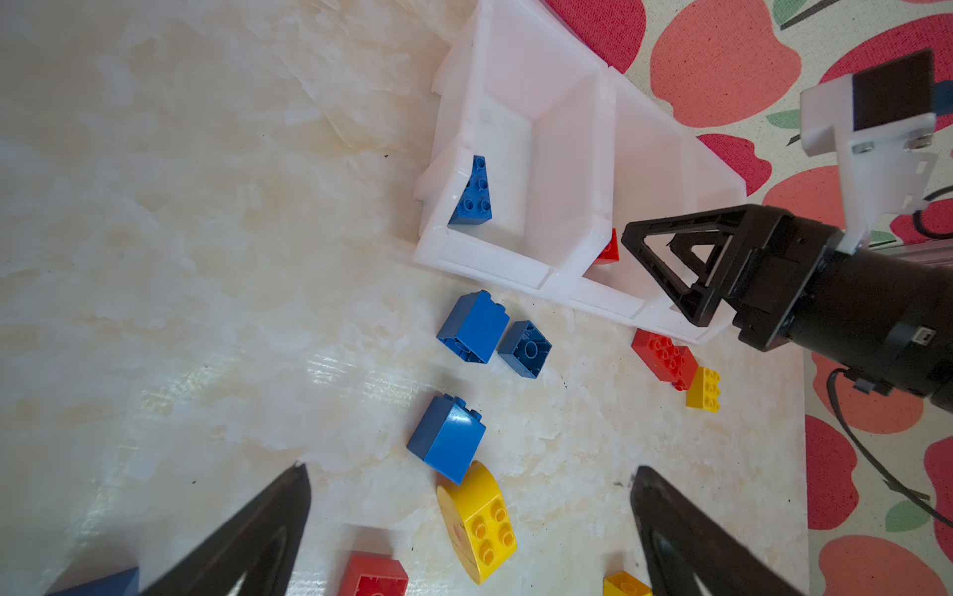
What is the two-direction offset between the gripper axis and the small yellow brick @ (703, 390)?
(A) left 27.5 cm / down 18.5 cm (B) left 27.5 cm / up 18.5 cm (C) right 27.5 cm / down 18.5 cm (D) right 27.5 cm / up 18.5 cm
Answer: C
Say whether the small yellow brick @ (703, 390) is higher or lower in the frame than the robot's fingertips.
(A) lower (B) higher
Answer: B
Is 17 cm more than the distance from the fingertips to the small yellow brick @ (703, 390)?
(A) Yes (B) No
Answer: B
